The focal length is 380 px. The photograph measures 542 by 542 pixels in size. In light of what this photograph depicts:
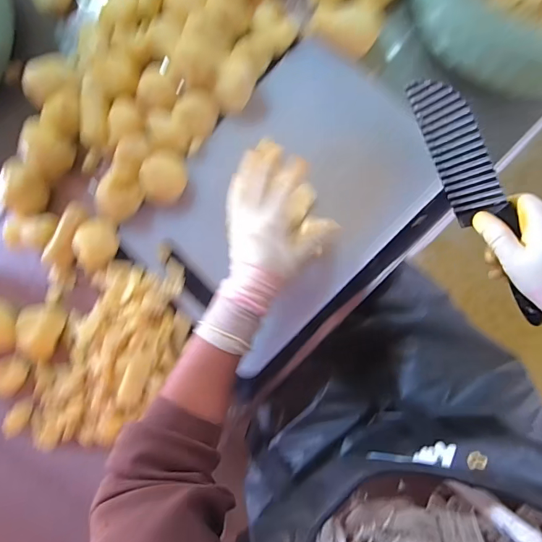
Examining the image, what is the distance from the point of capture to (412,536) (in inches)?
8.77

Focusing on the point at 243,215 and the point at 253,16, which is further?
the point at 253,16

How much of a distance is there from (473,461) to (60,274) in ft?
1.748

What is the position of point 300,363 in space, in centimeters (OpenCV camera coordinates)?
(3.8, 12.0, 50.0)

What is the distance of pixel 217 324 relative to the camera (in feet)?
1.287

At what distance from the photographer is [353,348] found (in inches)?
19.65

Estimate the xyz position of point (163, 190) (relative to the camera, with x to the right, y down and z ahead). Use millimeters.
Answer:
(-141, -107, 503)

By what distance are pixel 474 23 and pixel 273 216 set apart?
28.0 cm

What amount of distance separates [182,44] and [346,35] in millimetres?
208

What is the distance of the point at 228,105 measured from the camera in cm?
49.2

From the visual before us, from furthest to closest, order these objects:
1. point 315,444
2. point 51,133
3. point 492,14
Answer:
point 51,133 → point 315,444 → point 492,14

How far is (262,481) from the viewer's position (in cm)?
46.1

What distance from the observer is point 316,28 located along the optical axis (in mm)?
495

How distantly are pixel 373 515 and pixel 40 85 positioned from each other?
607 mm

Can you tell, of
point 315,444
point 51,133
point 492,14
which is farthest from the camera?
point 51,133

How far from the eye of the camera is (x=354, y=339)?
0.499 metres

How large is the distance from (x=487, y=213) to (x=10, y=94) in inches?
27.42

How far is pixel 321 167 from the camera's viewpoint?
0.488 meters

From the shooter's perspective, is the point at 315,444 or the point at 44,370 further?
the point at 44,370

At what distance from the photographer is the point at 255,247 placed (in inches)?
15.24

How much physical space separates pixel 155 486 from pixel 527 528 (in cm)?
25.3

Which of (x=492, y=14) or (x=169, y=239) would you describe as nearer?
(x=492, y=14)

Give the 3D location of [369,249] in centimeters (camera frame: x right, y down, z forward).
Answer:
(12.4, -2.7, 47.9)
